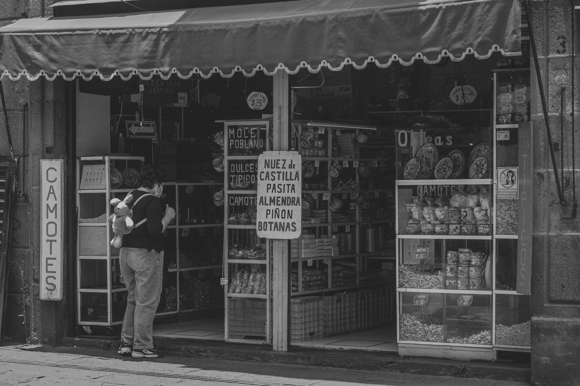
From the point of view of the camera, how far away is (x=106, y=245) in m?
15.2

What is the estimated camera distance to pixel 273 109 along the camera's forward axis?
1461cm

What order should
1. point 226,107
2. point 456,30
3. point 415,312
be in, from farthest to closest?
point 226,107 → point 415,312 → point 456,30

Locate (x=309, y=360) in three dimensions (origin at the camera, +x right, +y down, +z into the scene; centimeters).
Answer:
(21, 176, 1337)

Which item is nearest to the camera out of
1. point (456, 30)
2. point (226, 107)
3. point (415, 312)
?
point (456, 30)

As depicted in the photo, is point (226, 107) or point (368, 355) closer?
point (368, 355)

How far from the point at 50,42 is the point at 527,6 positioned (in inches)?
207

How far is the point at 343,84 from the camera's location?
53.2 ft

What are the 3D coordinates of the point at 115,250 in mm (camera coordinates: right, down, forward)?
(-2104, 694, 15387)

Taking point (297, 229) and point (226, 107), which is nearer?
point (297, 229)

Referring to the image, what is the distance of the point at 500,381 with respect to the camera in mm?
11791

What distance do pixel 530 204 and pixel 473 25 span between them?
67.7 inches

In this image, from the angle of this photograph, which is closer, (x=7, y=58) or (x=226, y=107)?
(x=7, y=58)

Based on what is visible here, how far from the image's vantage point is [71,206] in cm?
1530

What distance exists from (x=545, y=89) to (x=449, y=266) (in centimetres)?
243

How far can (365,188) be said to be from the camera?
16.4 metres

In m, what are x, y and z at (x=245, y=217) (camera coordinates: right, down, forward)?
(-0.52, 0.29, 14.83)

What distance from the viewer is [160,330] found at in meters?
16.2

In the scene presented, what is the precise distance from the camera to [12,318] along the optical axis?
51.0 ft

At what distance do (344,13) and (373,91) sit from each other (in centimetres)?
788

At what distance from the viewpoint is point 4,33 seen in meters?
13.8

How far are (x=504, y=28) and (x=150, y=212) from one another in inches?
186

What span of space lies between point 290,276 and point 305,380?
72.9 inches
